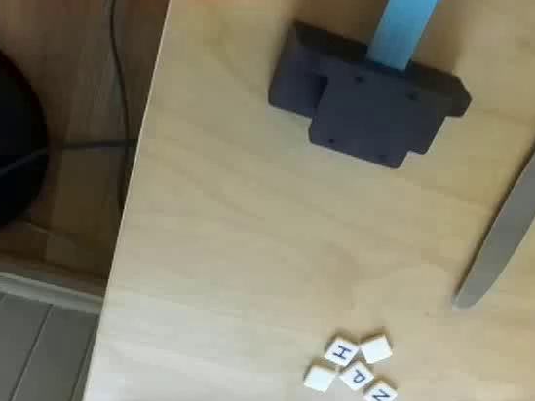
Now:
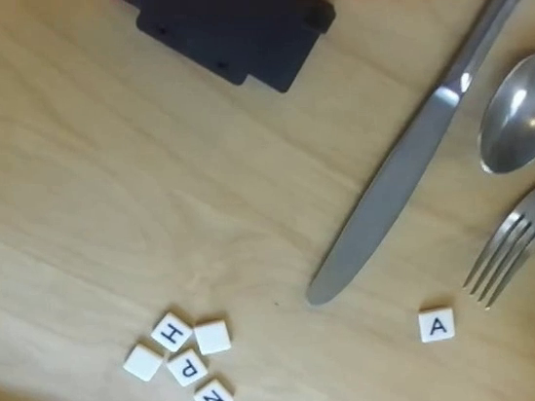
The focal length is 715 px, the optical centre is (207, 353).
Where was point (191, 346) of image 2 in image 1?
[358, 358]
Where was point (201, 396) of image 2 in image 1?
[370, 395]
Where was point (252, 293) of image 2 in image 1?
[406, 309]
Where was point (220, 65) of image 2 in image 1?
[380, 156]
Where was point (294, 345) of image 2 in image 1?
[445, 342]
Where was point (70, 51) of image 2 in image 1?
[237, 152]
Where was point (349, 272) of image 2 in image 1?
[488, 279]
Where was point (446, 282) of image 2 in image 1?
out of view
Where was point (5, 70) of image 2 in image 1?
[185, 177]
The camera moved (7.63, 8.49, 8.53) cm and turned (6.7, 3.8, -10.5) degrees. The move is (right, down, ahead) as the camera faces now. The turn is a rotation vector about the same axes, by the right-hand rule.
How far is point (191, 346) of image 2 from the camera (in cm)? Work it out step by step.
Match in image 1: (358, 358)
Lens distortion: small
Without the rotation = (358, 358) rotated by (-6.7, -3.8, 10.5) degrees = (299, 464)
Disparity in y = 464 - 346 = 118 px
Pixels from centre = 464 - 353 = 111 px
Depth = (focal length * move down - pixels from centre * move ahead) / disparity = (715 * 8.49 - 111 * 8.53) / 118 = (6070.35 - 946.83) / 118 = 5123.52 / 118 = 43.4 cm
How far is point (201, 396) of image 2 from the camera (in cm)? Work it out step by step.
Match in image 1: (370, 395)
Lens distortion: small
Without the rotation = (370, 395) rotated by (-6.7, -3.8, 10.5) degrees = (305, 503)
Disparity in y = 503 - 396 = 107 px
Pixels from centre = 503 - 353 = 150 px
Depth = (focal length * move down - pixels from centre * move ahead) / disparity = (715 * 8.49 - 150 * 8.53) / 107 = (6070.35 - 1279.5) / 107 = 4790.85 / 107 = 44.8 cm
